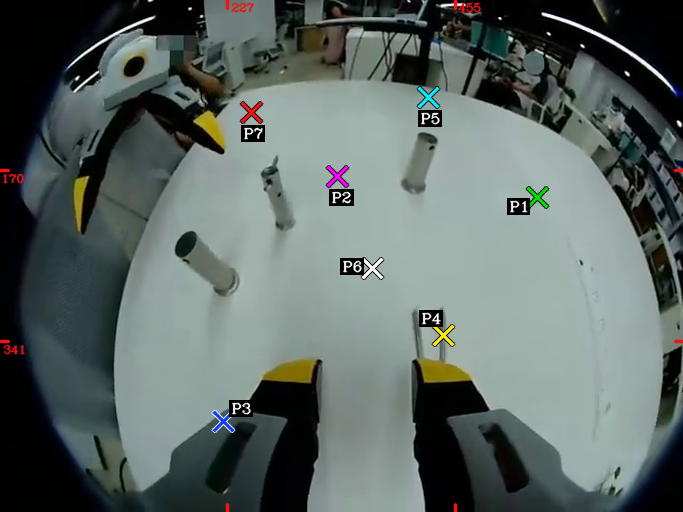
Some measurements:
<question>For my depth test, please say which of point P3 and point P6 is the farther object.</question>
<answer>Point P6</answer>
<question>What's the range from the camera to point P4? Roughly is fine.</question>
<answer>0.16 m</answer>
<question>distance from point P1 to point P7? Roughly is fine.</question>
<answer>0.50 m</answer>
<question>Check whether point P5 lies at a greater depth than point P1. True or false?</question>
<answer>True</answer>
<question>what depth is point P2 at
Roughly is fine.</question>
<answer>0.23 m</answer>
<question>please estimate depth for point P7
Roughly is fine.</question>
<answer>0.32 m</answer>
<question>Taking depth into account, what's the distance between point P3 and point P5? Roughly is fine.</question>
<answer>0.55 m</answer>
